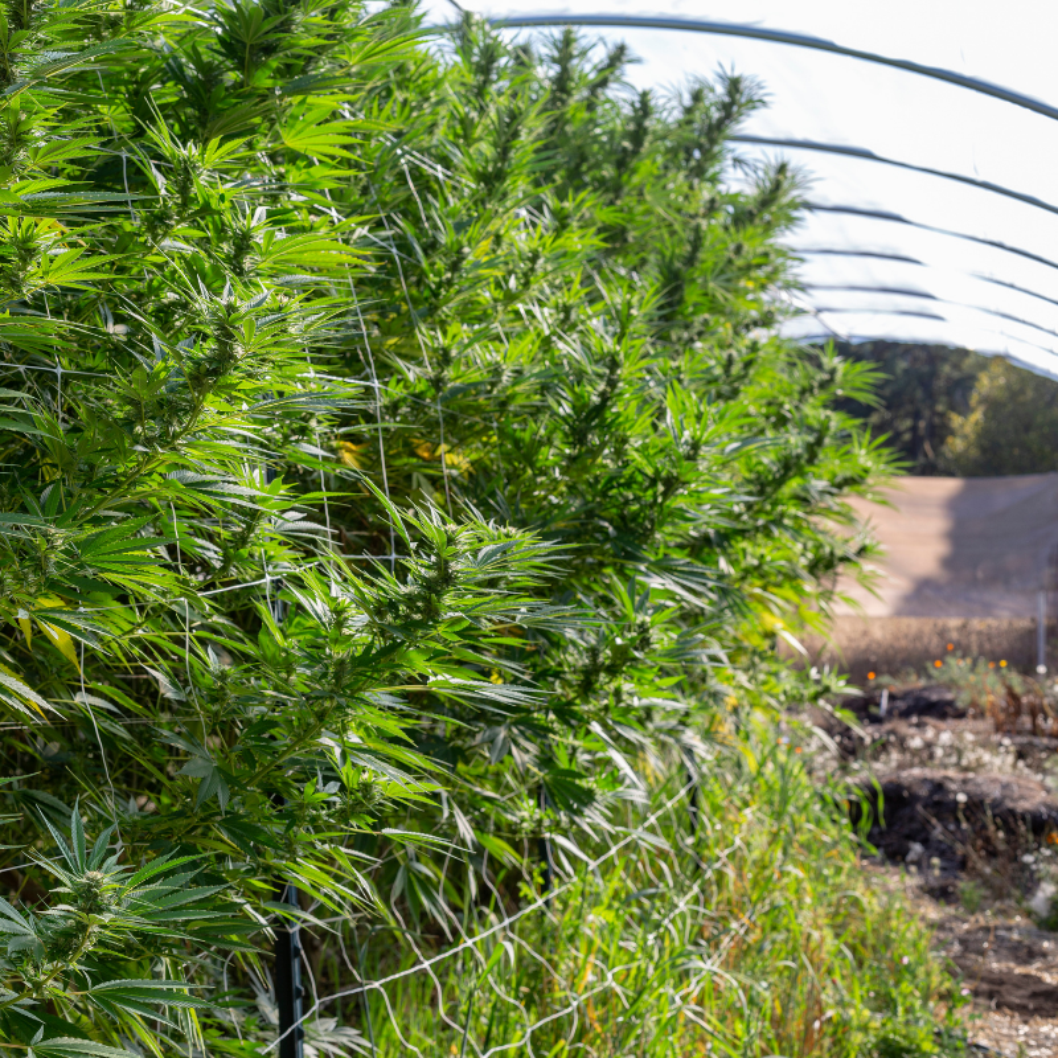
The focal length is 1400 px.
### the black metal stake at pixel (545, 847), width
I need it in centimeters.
4cm

